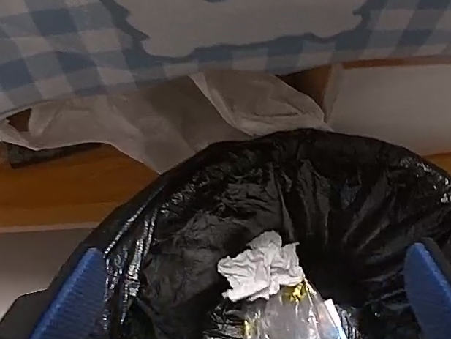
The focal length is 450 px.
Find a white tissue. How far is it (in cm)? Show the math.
Position in the image: (267, 267)
Edge pixels: (229, 282), (296, 250)
Apparent span = sqrt((296 - 229)**2 + (282 - 250)**2) = 74 px
True span ~ 7.1 cm
Depth = focal length * true span / apparent span = 450 * 7.1 / 74 = 43.2 cm
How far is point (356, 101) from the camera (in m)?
0.306
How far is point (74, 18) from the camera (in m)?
0.152
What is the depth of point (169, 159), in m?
0.337
